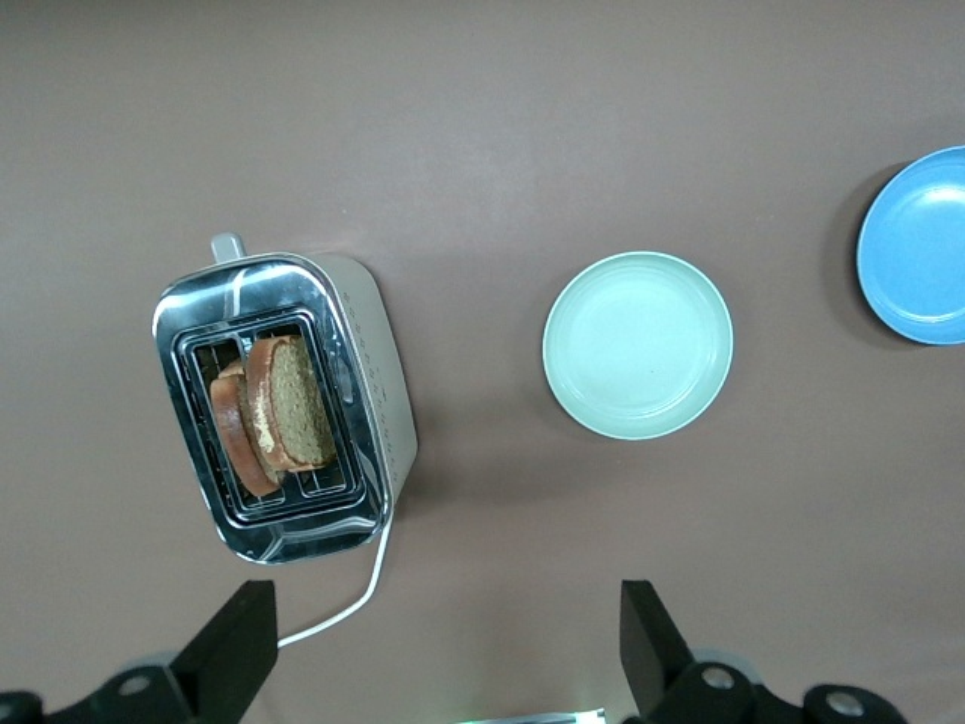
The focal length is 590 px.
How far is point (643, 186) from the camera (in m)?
0.601
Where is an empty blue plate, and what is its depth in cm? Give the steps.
Position in the image: (920, 243)
Opposite edges: (909, 165), (909, 338)
Apparent size = 338 - 165 = 173 px
Real size: about 17.6 cm
Depth = focal length * real size / apparent size = 590 * 17.6 / 173 = 60.0 cm
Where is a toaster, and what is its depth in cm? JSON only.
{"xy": [371, 377], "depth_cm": 48.9}
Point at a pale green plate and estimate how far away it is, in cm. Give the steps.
Position in the image: (640, 346)
Opposite edges: (542, 346), (733, 346)
Apparent size = 733 - 542 = 191 px
Real size: about 20.1 cm
Depth = focal length * real size / apparent size = 590 * 20.1 / 191 = 62.1 cm
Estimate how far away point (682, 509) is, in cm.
66.7
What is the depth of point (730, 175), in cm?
59.8
